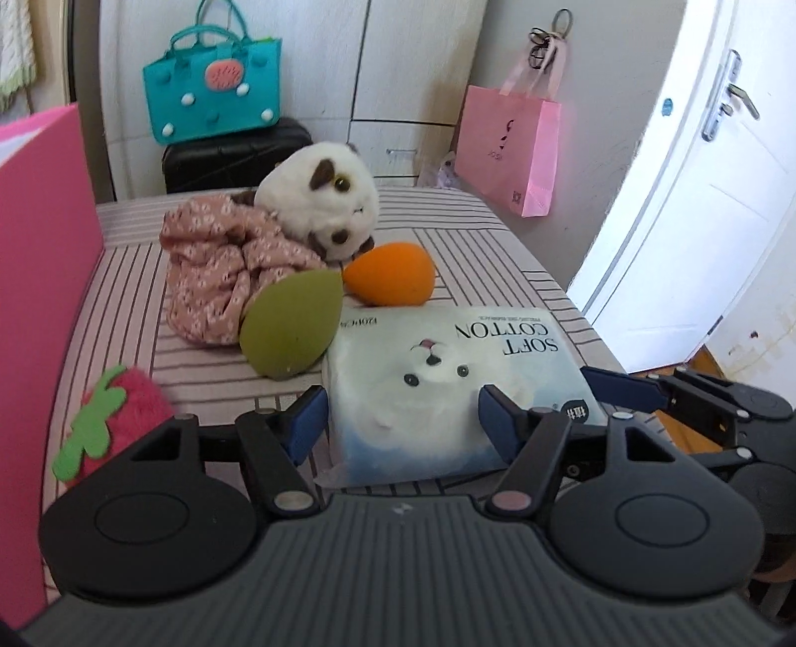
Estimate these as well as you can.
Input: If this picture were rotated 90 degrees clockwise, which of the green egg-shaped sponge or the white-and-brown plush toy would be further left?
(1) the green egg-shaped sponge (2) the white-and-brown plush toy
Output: 1
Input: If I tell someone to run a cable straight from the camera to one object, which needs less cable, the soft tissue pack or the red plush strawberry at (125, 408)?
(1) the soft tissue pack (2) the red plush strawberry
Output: 2
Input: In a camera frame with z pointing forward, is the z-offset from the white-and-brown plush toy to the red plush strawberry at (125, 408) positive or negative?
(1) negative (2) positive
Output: 1
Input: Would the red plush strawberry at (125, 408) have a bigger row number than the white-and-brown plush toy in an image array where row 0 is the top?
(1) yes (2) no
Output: 1
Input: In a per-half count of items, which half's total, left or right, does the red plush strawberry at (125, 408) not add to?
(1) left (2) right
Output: 2
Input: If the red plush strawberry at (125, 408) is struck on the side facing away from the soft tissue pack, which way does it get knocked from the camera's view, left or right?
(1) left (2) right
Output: 2
